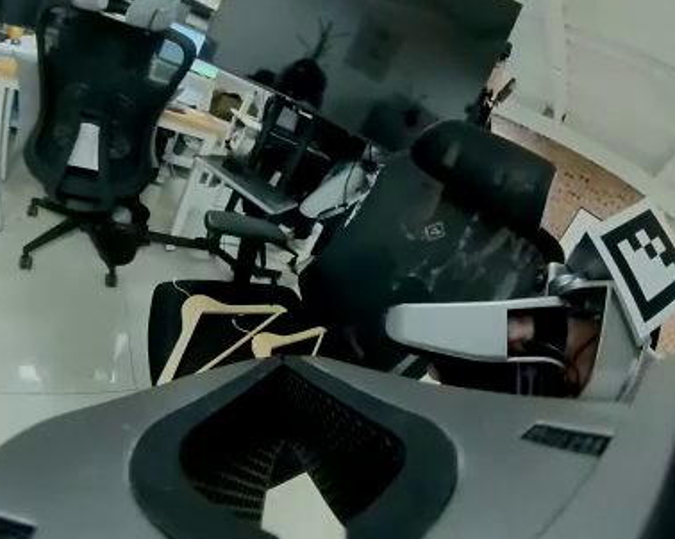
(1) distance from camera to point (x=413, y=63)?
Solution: Around 75.8 cm
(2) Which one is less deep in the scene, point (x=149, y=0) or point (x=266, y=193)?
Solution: Point (x=149, y=0)
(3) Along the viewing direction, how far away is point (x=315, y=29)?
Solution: Around 79.1 cm
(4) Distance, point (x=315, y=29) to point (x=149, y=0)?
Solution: Around 65.6 cm
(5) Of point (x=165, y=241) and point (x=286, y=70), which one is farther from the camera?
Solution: Point (x=165, y=241)
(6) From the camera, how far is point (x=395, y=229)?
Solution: Around 71.1 cm
